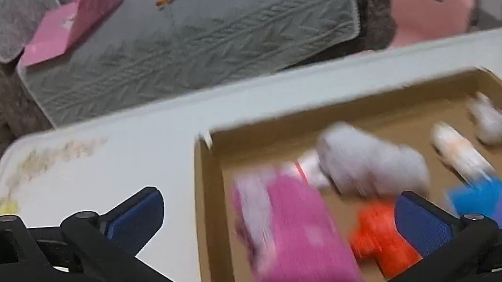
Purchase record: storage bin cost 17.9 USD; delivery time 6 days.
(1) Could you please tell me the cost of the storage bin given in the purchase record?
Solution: 17.9 USD
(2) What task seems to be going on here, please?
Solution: The gripper seems to be picking up or sorting soft, colourful items in a cardboard box.
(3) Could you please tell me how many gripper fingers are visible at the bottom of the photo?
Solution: Two fingers
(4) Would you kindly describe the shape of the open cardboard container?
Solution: It looks rectangular, with low, straight sides.
(5) How wide does the hand have to open to take the white plush at [372, 162]?
Solution: 0.051 metres
